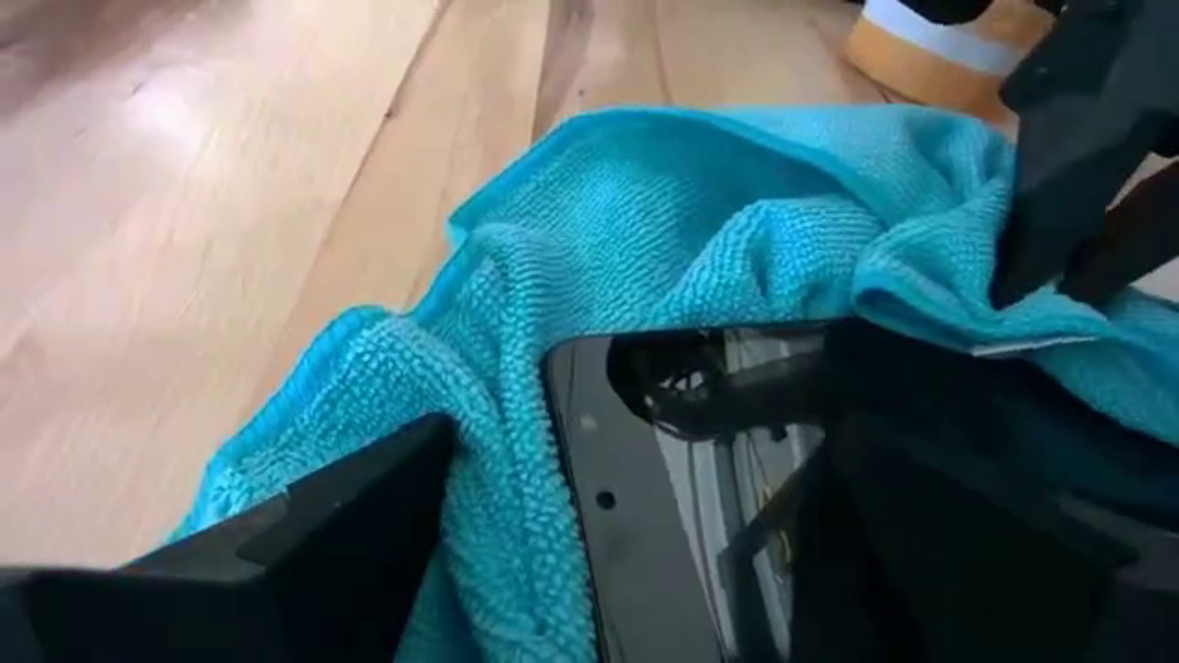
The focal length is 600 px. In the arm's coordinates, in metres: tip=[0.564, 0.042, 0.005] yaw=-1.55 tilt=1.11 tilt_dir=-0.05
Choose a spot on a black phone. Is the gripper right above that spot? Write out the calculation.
Black phone: pixel (686, 483)
Where the gripper would land: (649, 440)
Offset right in the image ≈ 0.005 m
Offset up in the image ≈ -0.010 m
Image right, in the arm's axes = (cos(yaw), sin(yaw)) = (cos(-1.55), sin(-1.55)) = (0.021, -1.000)
Image up, in the arm's axes = (-sin(yaw), cos(yaw)) = (1.000, 0.021)
Move = offset right * image right + offset up * image up = 0.005 * (0.021, -1.000) + (-0.010) * (1.000, 0.021) = (-0.010, -0.005) m
New position = tip + move = (0.564, 0.042) + (-0.010, -0.005) = (0.554, 0.037) m
Distance to move = sqrt((-0.010)^2 + (-0.005)^2) = 0.011 m
Lined up (within 0.02 m)? 0.011 < 0.02, so yes
